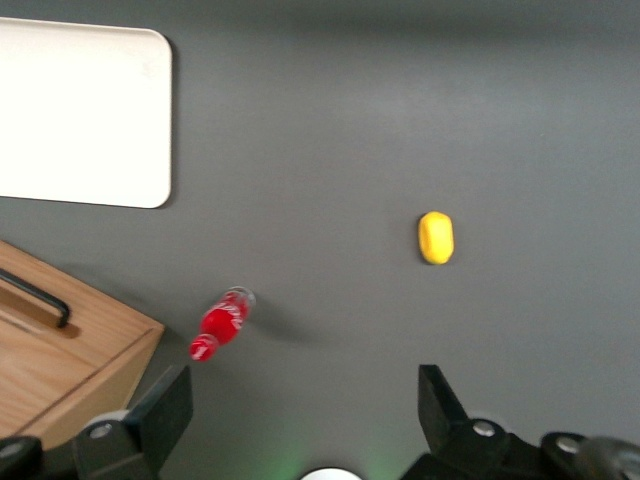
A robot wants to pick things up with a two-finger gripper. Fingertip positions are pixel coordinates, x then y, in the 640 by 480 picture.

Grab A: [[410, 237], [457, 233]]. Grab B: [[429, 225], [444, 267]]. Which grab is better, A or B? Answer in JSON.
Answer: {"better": "A", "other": "finger_hits_object"}

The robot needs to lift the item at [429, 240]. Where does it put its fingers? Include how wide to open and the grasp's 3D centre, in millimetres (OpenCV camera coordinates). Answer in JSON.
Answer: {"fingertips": [[413, 239], [454, 234]], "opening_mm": 65, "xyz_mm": [172, -6, 606]}

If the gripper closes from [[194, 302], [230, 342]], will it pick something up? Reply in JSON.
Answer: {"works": false, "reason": "slips"}

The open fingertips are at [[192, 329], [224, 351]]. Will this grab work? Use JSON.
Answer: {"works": true}

